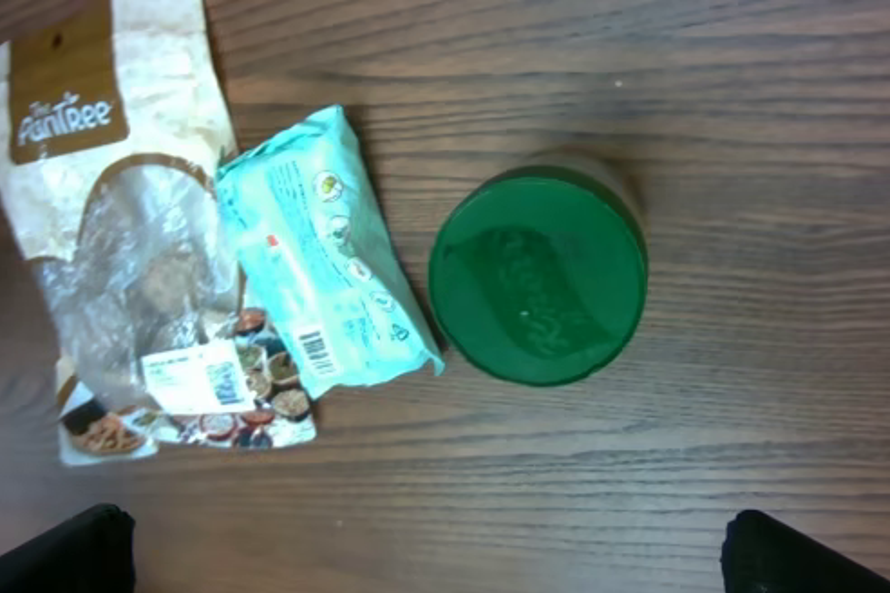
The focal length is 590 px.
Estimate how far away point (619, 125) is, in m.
0.23
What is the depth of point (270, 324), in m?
0.29
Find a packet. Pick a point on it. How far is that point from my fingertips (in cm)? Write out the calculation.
Where the fingertips would meet: pixel (442, 537), depth: about 9.5 cm
Packet: pixel (297, 201), depth: about 24.3 cm
Ahead = object depth - fingertip depth = 24.3 - 9.5 = 14.8 cm
Right of the fingertips: about -6.0 cm
Down from the fingertips: about -8.5 cm
Total distance = sqrt(ahead^2 + right^2 + down^2) = sqrt(14.8^2 + (-6.0)^2 + (-8.5)^2) = 18.1 cm
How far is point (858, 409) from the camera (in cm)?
23.8
